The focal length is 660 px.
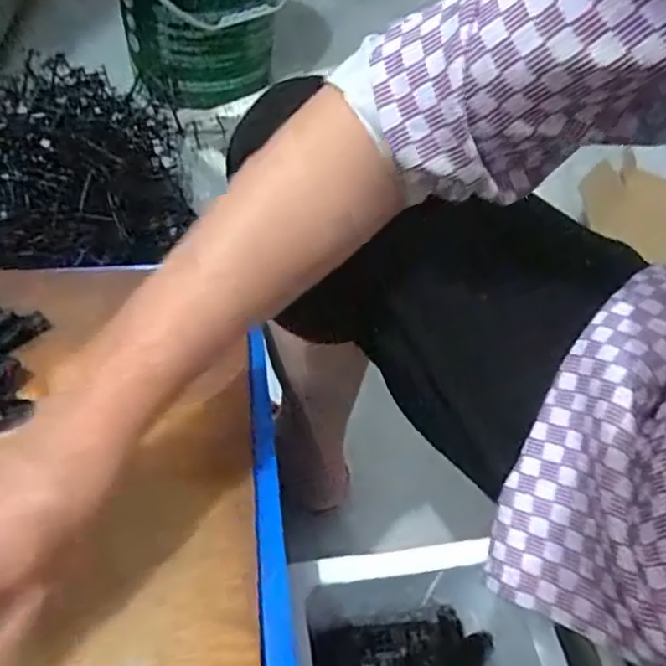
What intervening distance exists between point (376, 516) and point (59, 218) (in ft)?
1.689

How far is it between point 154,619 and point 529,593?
205 millimetres

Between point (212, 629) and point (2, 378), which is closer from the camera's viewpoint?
point (212, 629)

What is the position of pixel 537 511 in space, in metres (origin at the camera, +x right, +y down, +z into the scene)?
(0.115, 0.100, 0.389)

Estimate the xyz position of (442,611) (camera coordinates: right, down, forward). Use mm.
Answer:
(88, 226, 563)

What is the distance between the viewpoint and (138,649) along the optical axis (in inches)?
13.35

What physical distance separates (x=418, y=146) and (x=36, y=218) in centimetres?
62.9

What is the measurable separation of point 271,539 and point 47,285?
0.248m

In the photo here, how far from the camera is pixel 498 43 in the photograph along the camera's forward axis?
263 millimetres

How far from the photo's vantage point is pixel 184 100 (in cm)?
113.8

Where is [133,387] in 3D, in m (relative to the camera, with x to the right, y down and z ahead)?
(-0.090, 0.023, 0.293)

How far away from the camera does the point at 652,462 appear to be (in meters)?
0.351

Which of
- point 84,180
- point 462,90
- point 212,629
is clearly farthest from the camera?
point 84,180

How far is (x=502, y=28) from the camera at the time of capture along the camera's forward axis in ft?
0.856

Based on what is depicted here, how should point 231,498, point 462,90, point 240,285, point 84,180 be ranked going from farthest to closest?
point 84,180
point 231,498
point 240,285
point 462,90

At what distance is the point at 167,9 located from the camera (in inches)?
39.02

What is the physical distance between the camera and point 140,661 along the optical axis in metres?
0.336

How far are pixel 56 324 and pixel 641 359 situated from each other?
1.233ft

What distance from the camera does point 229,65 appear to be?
1.115m

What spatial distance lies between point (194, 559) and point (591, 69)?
309 millimetres

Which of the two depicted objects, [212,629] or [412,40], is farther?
[212,629]

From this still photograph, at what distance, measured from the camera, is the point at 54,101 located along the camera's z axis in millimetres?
790

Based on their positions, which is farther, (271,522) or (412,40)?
(271,522)
